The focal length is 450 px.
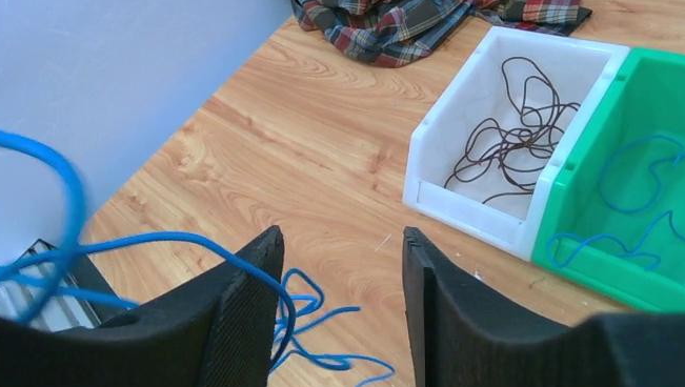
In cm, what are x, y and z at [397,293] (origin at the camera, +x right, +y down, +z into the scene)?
(4.7, 8.6, 39.1)

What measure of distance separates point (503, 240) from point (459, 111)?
0.411 ft

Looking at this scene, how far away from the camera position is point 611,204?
1.166ft

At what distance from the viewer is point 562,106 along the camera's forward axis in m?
0.387

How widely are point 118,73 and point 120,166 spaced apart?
0.136 metres

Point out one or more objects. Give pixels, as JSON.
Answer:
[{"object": "blue cable", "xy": [67, 183]}]

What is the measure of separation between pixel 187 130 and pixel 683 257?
0.586 metres

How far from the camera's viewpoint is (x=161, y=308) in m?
0.083

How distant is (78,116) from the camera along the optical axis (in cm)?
60.5

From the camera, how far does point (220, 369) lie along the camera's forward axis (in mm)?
86

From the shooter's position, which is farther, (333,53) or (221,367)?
(333,53)

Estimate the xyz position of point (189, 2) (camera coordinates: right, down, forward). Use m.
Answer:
(-0.217, -0.272, 0.643)

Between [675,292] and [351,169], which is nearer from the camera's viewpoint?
[675,292]

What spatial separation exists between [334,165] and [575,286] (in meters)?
0.269

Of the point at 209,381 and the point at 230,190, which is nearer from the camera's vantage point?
the point at 209,381

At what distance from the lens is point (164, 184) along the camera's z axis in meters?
0.600

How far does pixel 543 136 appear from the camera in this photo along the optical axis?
407mm

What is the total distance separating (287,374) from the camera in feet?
1.283
